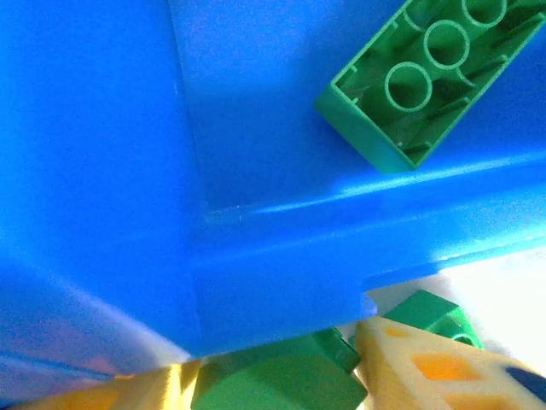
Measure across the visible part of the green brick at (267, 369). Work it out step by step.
Real size: about 3.7 cm
Edge pixels: (200, 369), (353, 369)
Size in the image = 353 - 200 = 153 px
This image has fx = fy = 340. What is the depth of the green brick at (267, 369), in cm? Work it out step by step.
Depth = focal length * real size / size in the image = 340 * 3.7 / 153 = 8.2 cm
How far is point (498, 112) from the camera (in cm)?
11.4
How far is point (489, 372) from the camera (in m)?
0.060
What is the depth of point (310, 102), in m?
0.106
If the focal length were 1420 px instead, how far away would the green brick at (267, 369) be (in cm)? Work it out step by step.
Depth = focal length * real size / size in the image = 1420 * 3.7 / 153 = 34.3 cm
